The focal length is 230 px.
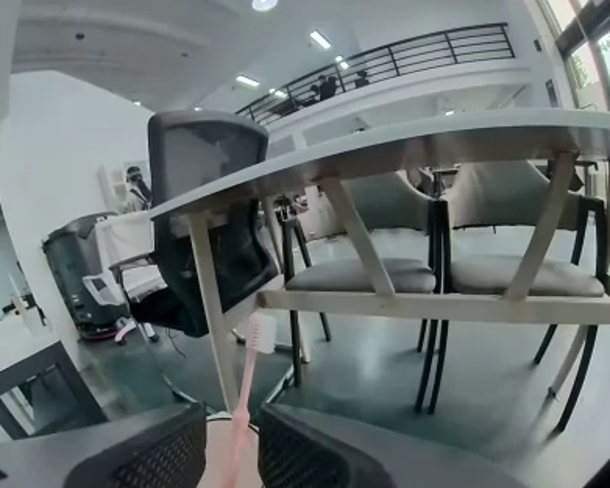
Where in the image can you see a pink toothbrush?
[241,417]

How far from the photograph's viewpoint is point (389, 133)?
21.4 centimetres

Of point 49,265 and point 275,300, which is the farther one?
point 49,265

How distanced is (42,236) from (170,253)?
221.2 cm

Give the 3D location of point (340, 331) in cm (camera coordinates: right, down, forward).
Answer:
(19.6, 43.4, 116.7)

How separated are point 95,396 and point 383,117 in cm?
647.1

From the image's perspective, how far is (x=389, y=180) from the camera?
0.848 meters

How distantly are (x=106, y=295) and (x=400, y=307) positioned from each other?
1598 mm

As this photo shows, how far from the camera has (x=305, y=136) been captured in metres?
5.708

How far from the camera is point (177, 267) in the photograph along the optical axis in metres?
0.544

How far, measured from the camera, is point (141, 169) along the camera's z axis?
2.858 meters

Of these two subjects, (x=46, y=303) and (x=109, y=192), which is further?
(x=109, y=192)

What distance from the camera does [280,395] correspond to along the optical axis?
0.752 metres

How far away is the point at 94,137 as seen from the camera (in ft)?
7.380

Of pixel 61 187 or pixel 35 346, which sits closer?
pixel 35 346

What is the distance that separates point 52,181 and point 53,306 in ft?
4.622

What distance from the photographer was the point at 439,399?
665 millimetres

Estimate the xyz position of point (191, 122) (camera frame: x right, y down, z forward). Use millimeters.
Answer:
(-252, -304, 503)
